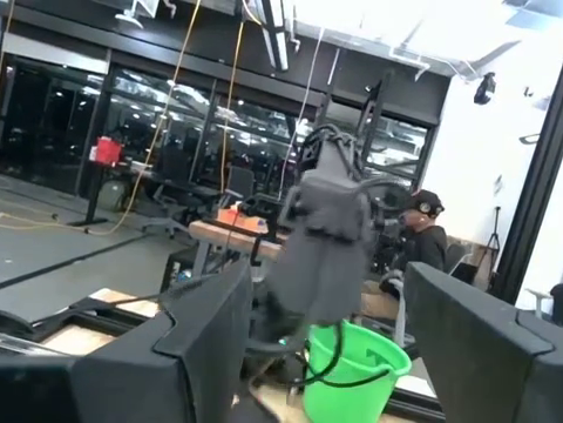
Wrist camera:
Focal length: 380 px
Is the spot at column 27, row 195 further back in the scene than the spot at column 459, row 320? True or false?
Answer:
true
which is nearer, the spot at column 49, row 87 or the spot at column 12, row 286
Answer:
the spot at column 12, row 286
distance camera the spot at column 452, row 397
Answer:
0.08 m
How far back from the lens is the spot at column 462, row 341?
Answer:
0.07 m
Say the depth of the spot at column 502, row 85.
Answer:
4.23 m
